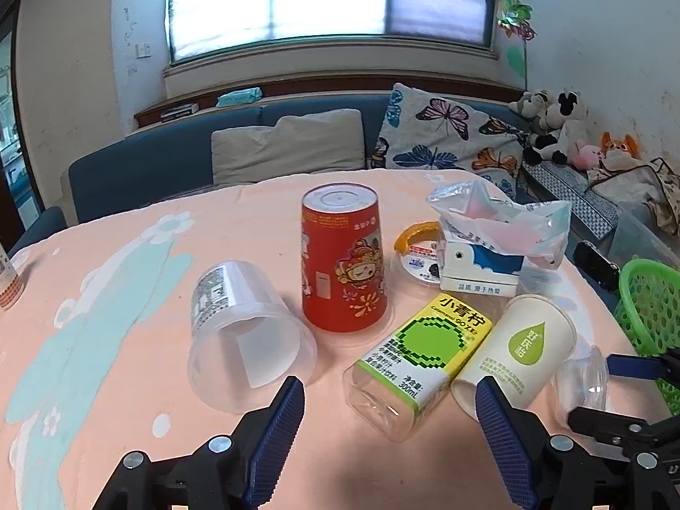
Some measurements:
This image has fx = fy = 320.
> After rotating the frame by 180°, which direction from the paper cup at (524, 349), right or left, would you look to find the red can at (343, 281)?
right
> Cutting the photo along a vertical line between the red can at (343, 281) and the paper cup at (524, 349), which half, left or right, would the red can at (343, 281) end up in?
left
